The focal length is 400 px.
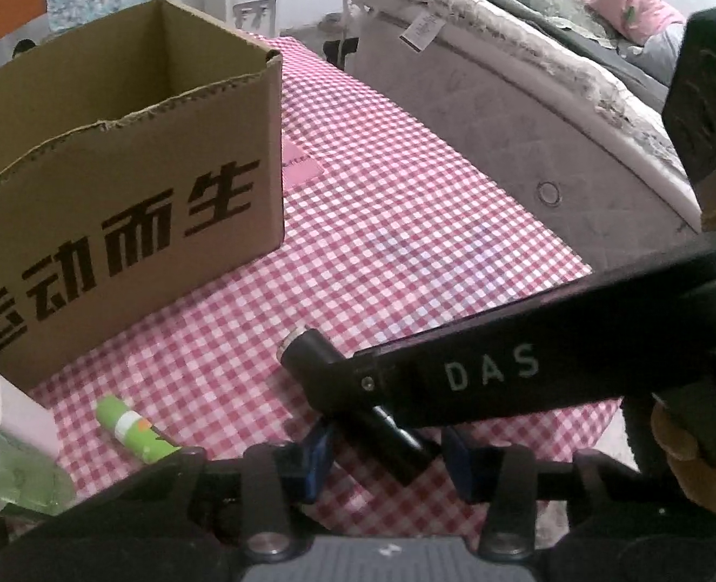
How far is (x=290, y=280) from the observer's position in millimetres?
214

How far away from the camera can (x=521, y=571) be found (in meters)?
0.047

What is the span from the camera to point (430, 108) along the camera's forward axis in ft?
2.075

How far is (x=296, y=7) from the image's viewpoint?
1.669 m

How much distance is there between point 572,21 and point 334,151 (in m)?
0.711

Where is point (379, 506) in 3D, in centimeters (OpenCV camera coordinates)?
(0.8, 8.8, 14.9)

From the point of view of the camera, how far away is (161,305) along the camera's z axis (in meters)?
0.195

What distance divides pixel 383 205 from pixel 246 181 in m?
0.106

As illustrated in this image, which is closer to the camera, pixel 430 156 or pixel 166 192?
pixel 166 192

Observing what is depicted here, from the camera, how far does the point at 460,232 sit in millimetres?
251

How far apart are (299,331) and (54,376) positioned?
14.0cm

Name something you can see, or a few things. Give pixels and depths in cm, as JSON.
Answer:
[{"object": "green tube", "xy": [133, 430], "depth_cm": 14.4}, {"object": "open cardboard box", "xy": [114, 200], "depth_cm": 13.3}, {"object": "bed", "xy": [519, 97], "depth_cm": 47.9}]

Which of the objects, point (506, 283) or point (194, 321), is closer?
point (194, 321)

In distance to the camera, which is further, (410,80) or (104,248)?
(410,80)

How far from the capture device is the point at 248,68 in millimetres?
157

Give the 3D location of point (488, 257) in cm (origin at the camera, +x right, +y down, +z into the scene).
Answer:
(8.0, -2.2, 23.9)

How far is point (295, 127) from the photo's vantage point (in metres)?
0.304

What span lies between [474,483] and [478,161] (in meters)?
0.598
